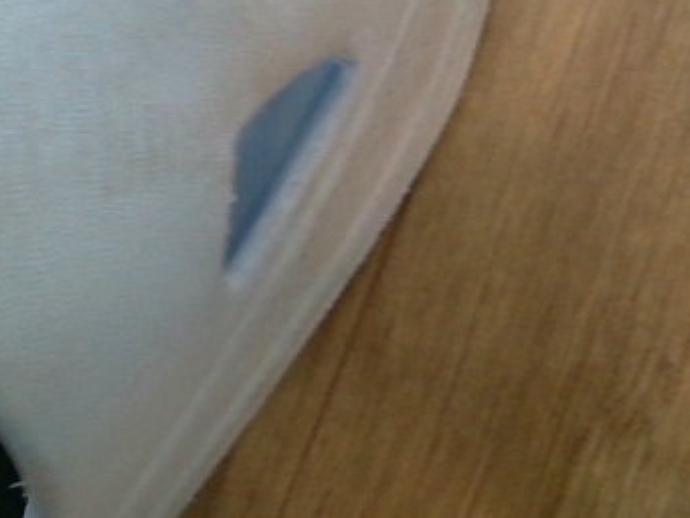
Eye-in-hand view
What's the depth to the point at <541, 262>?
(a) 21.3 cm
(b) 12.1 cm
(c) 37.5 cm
(b)
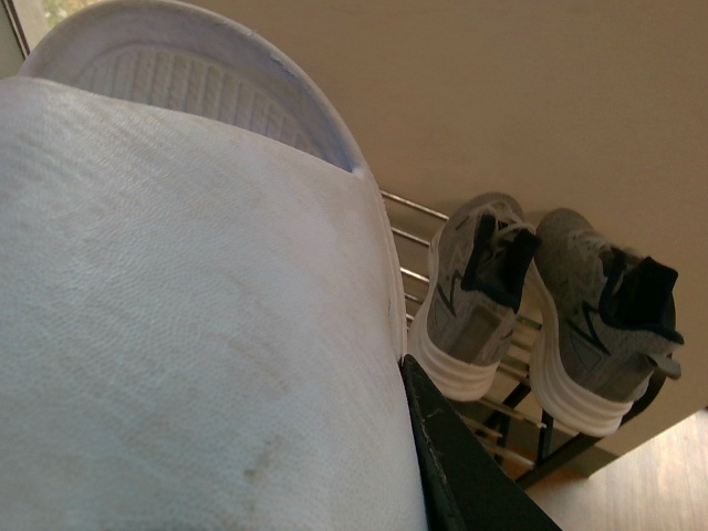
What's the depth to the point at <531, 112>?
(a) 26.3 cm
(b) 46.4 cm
(b)
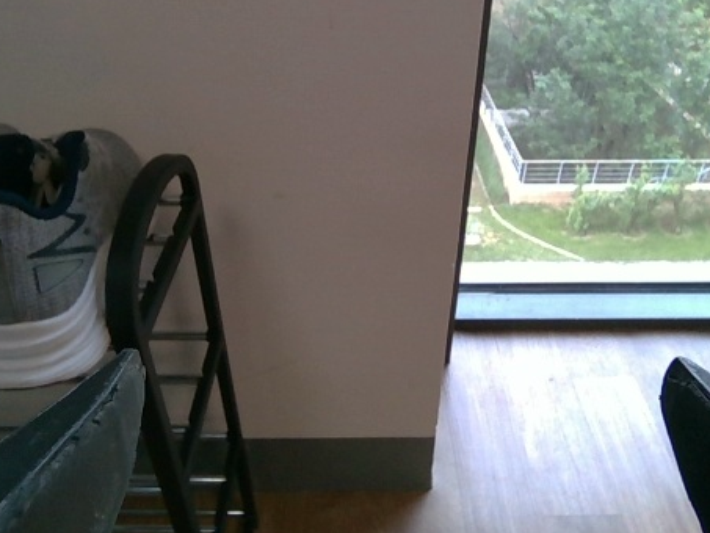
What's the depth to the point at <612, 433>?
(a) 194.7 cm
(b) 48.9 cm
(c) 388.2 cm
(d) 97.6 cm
(d)
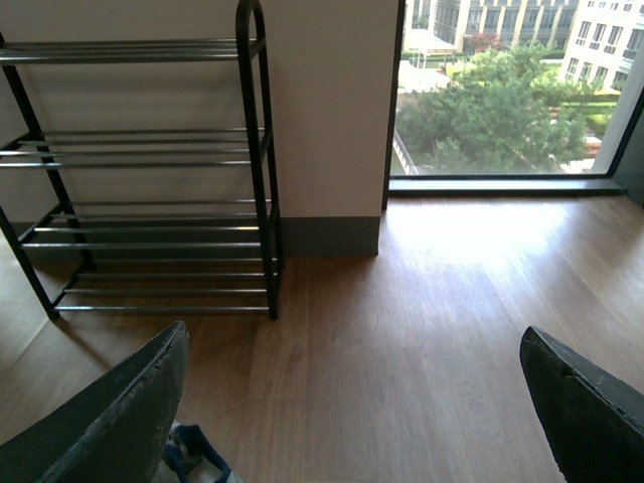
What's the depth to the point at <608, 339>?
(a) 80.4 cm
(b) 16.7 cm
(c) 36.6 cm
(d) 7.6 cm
(a)
